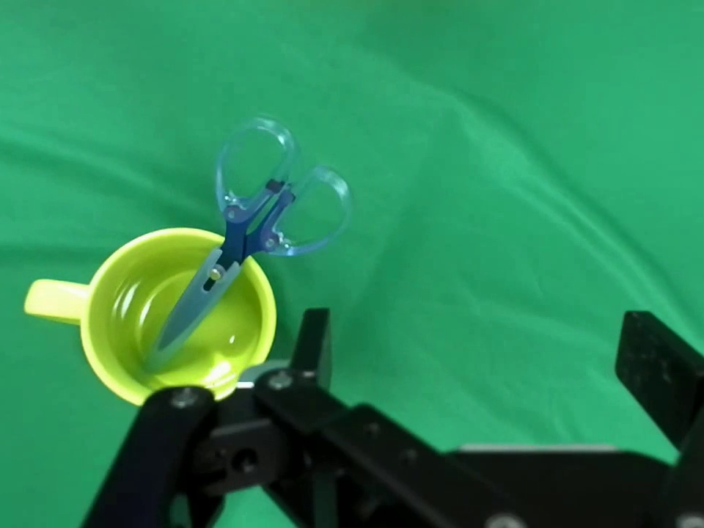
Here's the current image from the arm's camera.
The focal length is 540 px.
How do the scissors at (235,237) and the spot at (286,329) compare, which is closer to the camera?
A. the scissors at (235,237)
B. the spot at (286,329)
-> A
Compared to the spot at (34,441), how much farther from the lens is the spot at (545,288)?
A. 7 centimetres
B. 15 centimetres
-> A
Need depth of the spot at (8,70) from the camera.
A. 36 centimetres
B. 24 centimetres
-> A
Work out how far the spot at (90,145) is from the camera's viewpoint.
A. 63 centimetres
B. 36 centimetres
-> B
how far away is the spot at (303,80) from the camera in this shot
A. 39 centimetres
B. 75 centimetres
-> A
What's the camera depth reading for the spot at (600,293)?
A. 21 centimetres
B. 40 centimetres
-> B
In the actual world, the spot at (600,293) is how far from the spot at (90,145)?
A. 67 centimetres
B. 37 centimetres
-> B
